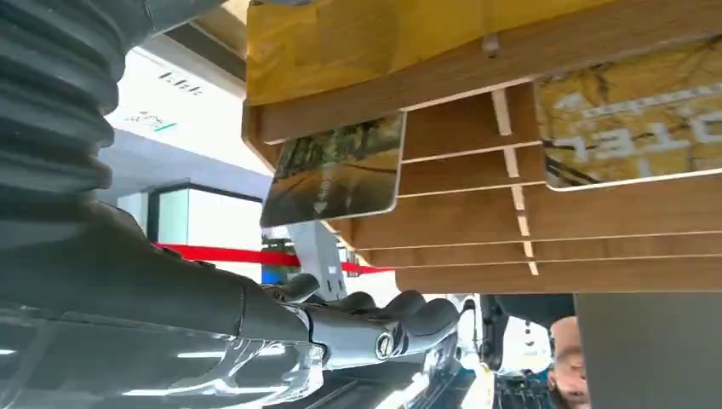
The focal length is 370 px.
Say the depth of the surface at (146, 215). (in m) 3.23 meters
